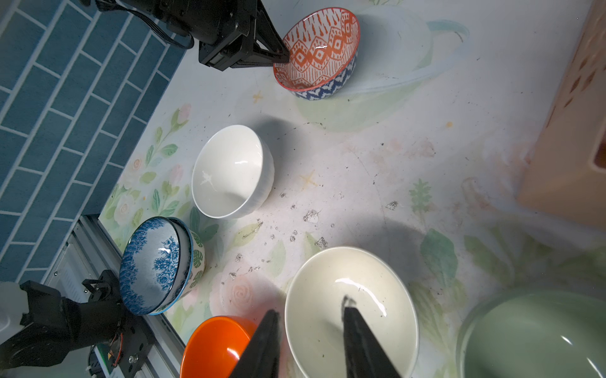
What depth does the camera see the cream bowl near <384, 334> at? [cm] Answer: 21.8
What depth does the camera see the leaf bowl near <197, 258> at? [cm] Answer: 29.2
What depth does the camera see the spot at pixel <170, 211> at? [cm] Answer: 40.4
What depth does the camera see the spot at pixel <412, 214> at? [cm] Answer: 23.8
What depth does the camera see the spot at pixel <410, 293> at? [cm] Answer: 22.3
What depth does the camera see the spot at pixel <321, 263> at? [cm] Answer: 21.4
